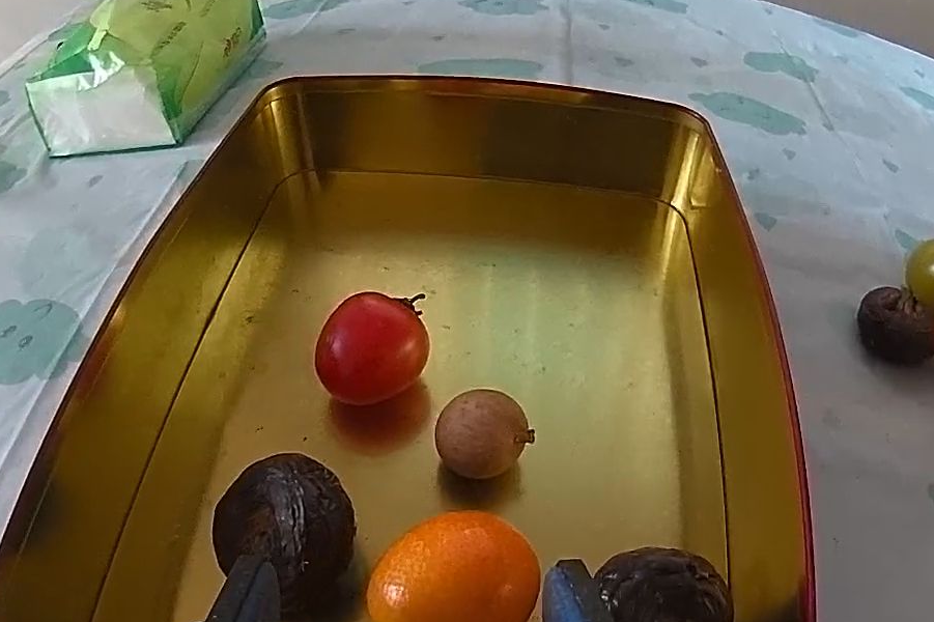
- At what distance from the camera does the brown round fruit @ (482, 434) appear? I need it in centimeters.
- 16.7 centimeters
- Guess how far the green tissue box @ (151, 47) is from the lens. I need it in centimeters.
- 27.0 centimeters
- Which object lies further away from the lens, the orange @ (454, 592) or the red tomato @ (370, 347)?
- The red tomato
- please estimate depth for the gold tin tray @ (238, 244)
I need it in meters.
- 0.233 meters
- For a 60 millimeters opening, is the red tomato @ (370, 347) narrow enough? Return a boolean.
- True
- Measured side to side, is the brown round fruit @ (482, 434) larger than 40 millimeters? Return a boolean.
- False
